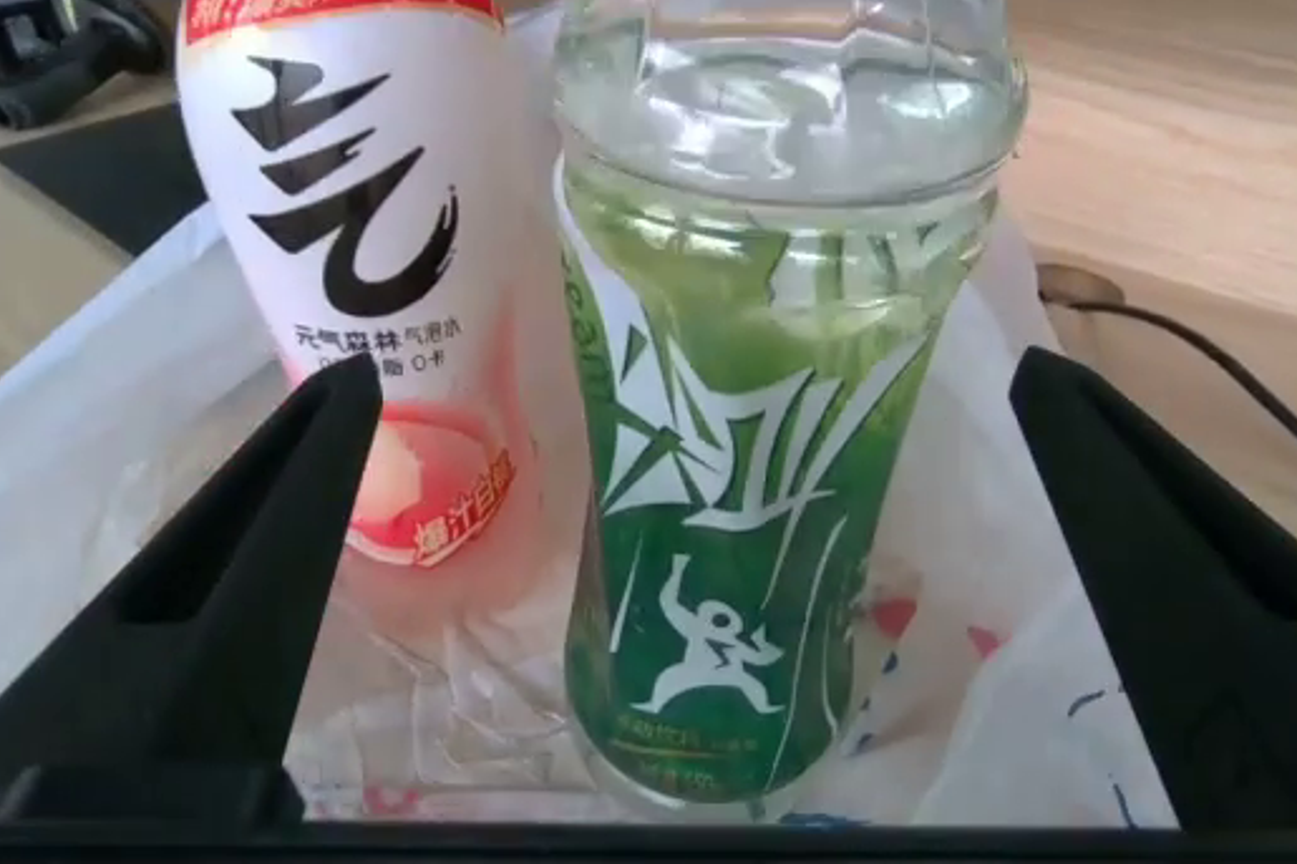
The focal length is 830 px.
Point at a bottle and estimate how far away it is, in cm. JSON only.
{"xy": [346, 69], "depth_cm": 13.6}
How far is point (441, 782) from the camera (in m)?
0.201
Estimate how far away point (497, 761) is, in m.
0.206
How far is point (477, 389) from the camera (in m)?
0.188
